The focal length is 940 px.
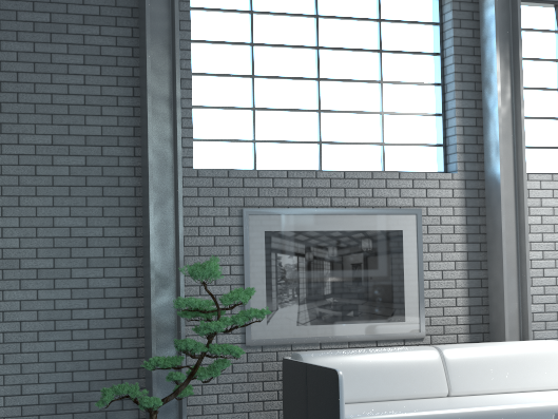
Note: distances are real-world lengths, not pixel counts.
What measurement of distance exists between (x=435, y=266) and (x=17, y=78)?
3514 mm

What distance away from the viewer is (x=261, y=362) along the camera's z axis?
22.7 feet

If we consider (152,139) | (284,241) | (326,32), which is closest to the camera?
(152,139)

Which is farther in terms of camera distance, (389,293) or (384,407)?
(389,293)

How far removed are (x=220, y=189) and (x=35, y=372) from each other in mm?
1873

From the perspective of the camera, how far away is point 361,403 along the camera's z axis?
6.25m

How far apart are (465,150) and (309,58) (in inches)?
57.4

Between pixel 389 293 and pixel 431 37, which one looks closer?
pixel 389 293

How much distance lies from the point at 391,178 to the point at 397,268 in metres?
0.70

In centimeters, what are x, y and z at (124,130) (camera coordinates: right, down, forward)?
(-110, -57, 663)

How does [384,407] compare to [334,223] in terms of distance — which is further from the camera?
[334,223]

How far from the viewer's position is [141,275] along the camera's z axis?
6.61 metres

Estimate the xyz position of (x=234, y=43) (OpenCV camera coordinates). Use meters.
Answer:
(-0.34, -1.27, 7.19)

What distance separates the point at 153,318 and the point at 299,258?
131 centimetres

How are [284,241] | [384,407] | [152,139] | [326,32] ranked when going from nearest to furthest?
[384,407] → [152,139] → [284,241] → [326,32]

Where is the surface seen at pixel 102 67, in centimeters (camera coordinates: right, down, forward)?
(-125, -102, 660)

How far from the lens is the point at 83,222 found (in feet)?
21.2

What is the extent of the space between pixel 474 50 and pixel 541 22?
887 mm

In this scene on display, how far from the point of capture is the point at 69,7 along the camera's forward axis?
21.4ft

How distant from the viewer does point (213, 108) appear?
709cm

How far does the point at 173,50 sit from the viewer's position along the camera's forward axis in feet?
21.5

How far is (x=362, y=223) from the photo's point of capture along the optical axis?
7.28 m

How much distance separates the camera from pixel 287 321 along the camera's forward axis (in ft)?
22.9
